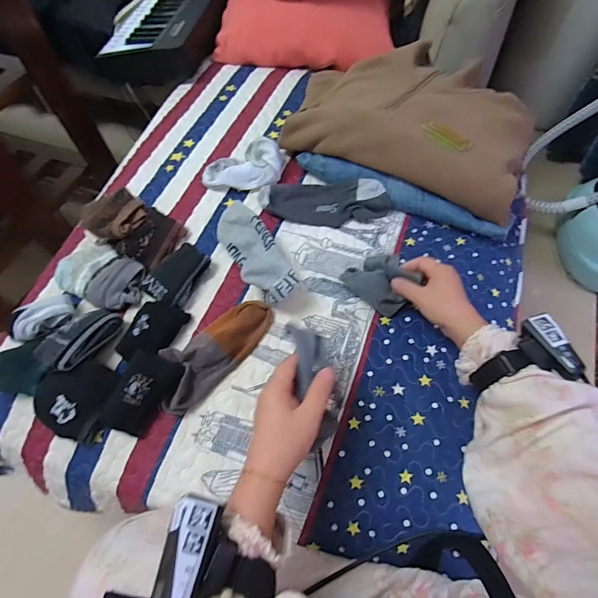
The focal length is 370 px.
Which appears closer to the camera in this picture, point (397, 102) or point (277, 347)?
point (277, 347)

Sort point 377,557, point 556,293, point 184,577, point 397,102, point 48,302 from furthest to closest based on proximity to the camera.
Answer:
point 556,293
point 397,102
point 48,302
point 377,557
point 184,577

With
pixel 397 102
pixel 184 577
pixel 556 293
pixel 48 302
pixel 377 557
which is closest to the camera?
pixel 184 577

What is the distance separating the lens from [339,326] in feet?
1.70

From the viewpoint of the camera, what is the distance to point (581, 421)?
0.32 metres

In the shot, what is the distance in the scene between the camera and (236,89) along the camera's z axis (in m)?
0.80

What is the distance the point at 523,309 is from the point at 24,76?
4.698 feet

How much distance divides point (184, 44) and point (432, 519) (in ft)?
3.06

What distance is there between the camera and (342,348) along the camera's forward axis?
0.51 m

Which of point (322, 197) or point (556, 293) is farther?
point (556, 293)

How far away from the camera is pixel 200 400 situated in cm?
47.3

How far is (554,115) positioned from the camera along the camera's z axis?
3.909ft

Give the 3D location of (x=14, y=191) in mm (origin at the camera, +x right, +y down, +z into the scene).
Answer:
(-646, -245, 841)

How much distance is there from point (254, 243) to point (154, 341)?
0.20m

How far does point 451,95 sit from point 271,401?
580 mm

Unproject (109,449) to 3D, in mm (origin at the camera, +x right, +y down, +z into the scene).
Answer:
(-240, 190, 467)

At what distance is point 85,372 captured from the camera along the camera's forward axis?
0.46m

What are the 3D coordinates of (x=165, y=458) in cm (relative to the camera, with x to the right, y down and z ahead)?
(-16.5, 19.5, 45.5)

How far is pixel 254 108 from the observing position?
0.76 meters

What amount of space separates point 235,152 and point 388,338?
44.4 cm

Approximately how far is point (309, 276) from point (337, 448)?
0.795 ft

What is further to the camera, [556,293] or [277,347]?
[556,293]

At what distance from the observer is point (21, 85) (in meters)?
0.82
